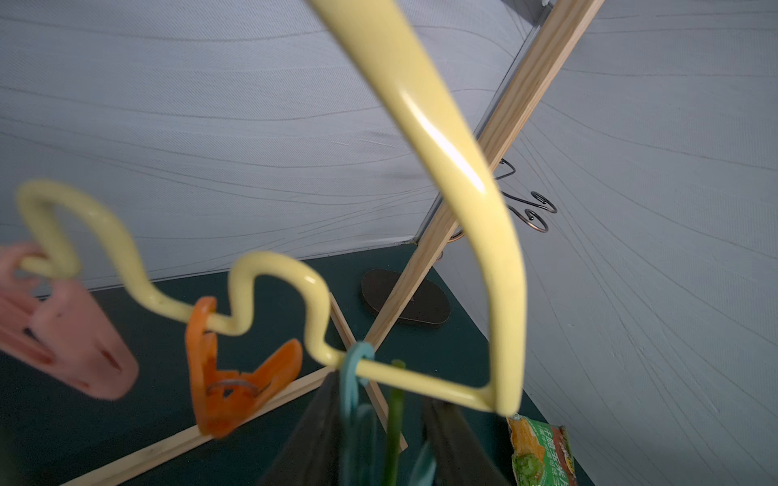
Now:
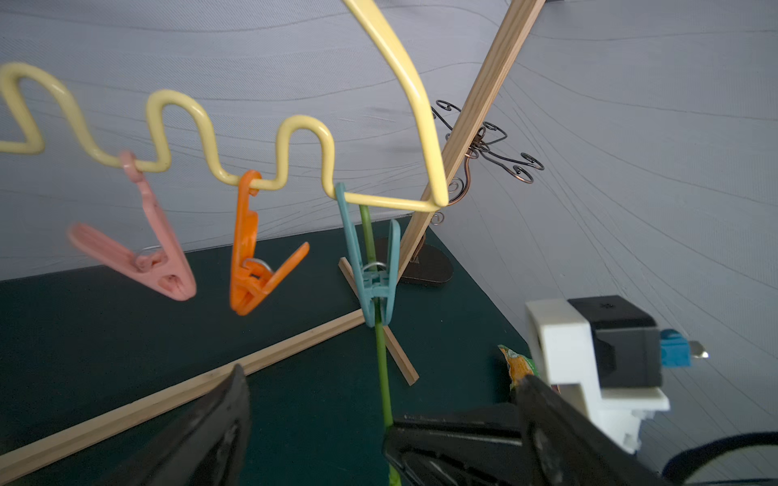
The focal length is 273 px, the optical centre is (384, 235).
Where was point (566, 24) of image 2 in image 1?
[583, 57]
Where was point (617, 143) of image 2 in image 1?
[637, 187]
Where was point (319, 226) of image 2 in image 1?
[307, 253]
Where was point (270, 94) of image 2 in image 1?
[253, 113]
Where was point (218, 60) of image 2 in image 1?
[191, 72]
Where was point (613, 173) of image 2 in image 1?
[632, 220]
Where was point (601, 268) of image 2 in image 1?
[615, 323]
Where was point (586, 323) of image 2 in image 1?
moved
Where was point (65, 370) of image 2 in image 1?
out of view
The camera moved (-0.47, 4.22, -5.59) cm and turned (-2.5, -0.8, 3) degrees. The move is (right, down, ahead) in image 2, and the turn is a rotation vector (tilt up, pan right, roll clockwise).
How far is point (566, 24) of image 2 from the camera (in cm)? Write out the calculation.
In image 1: (583, 57)
Lens distortion: small, but non-square pixels can throw off triangulation
Depth: about 52.7 cm
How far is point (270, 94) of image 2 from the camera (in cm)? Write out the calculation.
In image 1: (253, 113)
Lens distortion: small, but non-square pixels can throw off triangulation
Depth: about 43.0 cm
